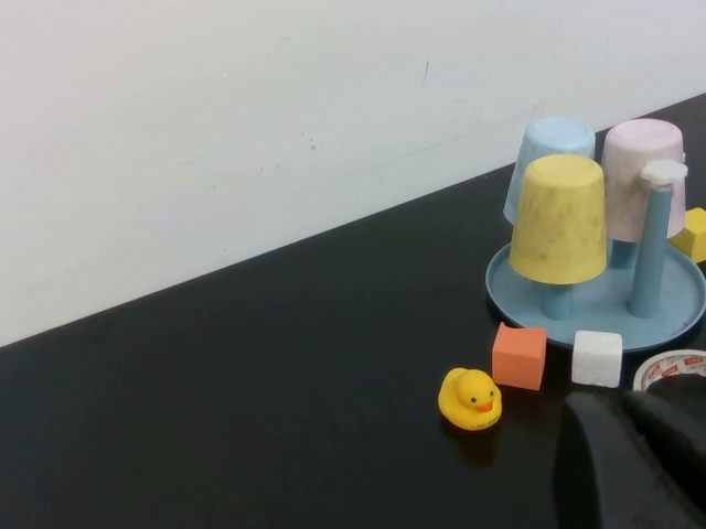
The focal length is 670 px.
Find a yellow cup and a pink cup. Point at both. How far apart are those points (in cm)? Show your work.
Yellow cup: pixel (557, 248), depth ≈ 56.2 cm
Pink cup: pixel (635, 142), depth ≈ 58.2 cm
Difference across the image ≈ 11.7 cm
Depth difference = 58.2 - 56.2 = 2.0 cm
Straight-line distance = √(difference across the image² + depth difference²) = √(11.7² + 2.0²) = 11.9 cm
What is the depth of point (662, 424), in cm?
10.0
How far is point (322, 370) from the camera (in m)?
0.59
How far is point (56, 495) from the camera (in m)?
0.50
